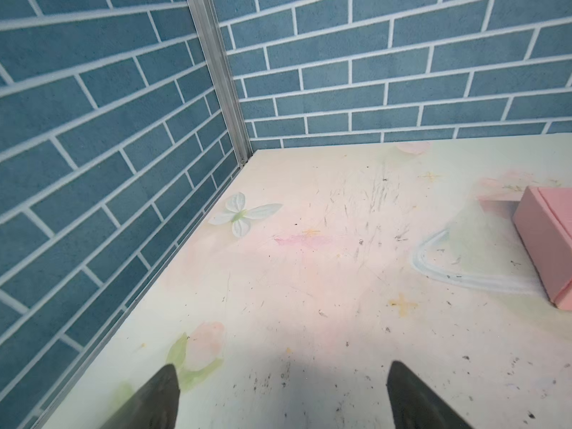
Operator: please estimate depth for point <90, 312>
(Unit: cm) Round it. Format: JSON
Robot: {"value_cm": 29}
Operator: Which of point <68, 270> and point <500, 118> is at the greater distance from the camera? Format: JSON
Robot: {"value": "point <500, 118>"}
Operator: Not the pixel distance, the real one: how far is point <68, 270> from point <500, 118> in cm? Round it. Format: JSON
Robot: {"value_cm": 68}
